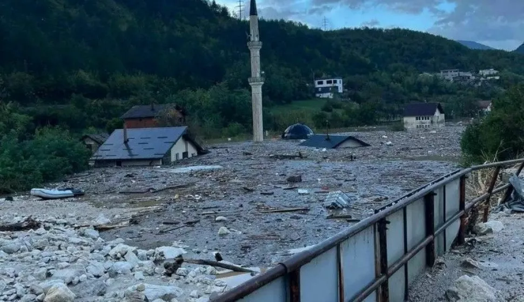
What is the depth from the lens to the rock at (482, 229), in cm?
731.2
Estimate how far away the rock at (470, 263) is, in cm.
598.8
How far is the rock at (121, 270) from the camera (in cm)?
807.0
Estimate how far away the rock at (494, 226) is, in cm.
768.8
